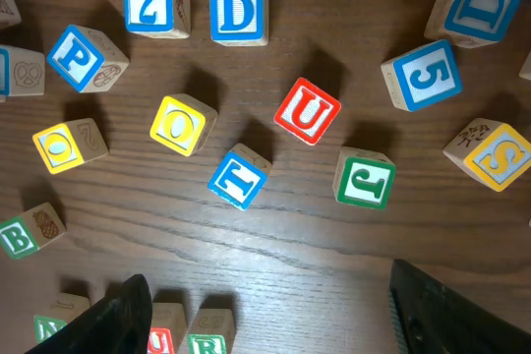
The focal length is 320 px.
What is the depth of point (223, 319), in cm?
25.9
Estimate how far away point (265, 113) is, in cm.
22.0
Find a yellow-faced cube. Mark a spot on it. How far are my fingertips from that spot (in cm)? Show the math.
Where the fingertips would meet: at (258, 292), depth ≈ 9.5 cm
Yellow-faced cube: at (491, 151), depth ≈ 17.9 cm
Forward = object depth - fingertip depth = 17.9 - 9.5 = 8.4 cm
Right of the fingertips ≈ 13.1 cm
Down from the fingertips ≈ -4.8 cm
Distance = √(forward² + right² + down²) = √(8.4² + 13.1² + (-4.8)²) = 16.3 cm
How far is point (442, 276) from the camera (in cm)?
23.5
